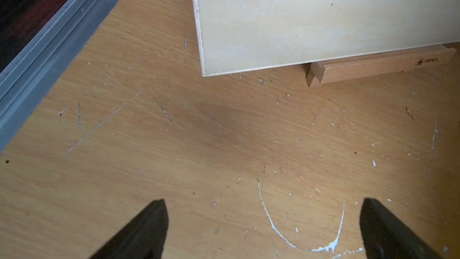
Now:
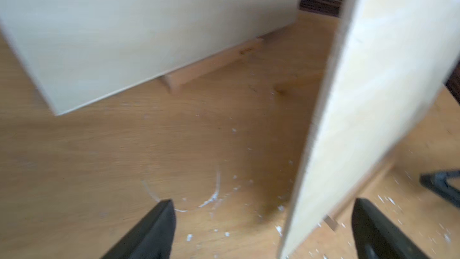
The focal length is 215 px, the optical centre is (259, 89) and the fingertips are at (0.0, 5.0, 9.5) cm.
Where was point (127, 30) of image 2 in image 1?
out of view
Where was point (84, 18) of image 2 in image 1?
out of view
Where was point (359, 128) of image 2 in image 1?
out of view
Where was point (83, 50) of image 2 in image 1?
[252, 8]
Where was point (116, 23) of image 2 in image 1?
out of view
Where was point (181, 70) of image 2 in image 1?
[339, 63]
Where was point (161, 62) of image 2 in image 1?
[321, 46]
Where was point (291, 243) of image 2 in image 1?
out of view
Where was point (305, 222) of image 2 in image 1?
out of view
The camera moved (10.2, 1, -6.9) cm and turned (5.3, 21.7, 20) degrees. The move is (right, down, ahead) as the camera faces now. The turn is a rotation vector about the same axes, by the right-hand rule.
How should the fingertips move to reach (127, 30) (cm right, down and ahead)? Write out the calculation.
Same point in image 1: out of view, so can't triangulate
Estimated depth ≈ 25.2 cm
Right of the camera ≈ -15.5 cm
Down from the camera ≈ -6.4 cm
Offset = (right, down, depth) − fingertips = (-15.5, -6.4, 25.2) − (0.0, 5.0, 9.5) = (-15.5, -11.4, 15.7) cm
Between the fingers? no
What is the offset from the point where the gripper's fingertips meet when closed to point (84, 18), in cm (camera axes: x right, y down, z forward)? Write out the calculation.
Same point in image 1: out of view, so can't triangulate
Estimated depth ≈ 21.7 cm
Right of the camera ≈ -17.8 cm
Down from the camera ≈ -6.7 cm
Offset = (right, down, depth) − fingertips = (-17.8, -6.7, 21.7) − (0.0, 5.0, 9.5) = (-17.8, -11.7, 12.2) cm
Between the fingers? no
